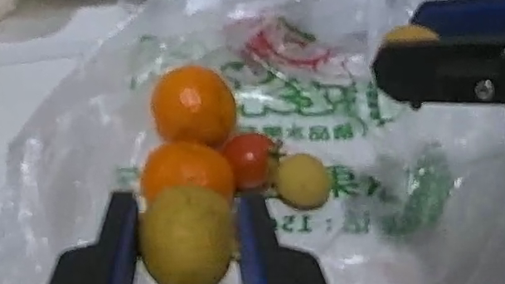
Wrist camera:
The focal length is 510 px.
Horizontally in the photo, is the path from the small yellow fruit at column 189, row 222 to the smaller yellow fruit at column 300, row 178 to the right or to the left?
right
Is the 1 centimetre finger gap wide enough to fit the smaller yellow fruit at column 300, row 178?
no
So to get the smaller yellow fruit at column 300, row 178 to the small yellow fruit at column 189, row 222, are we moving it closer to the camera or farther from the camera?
closer
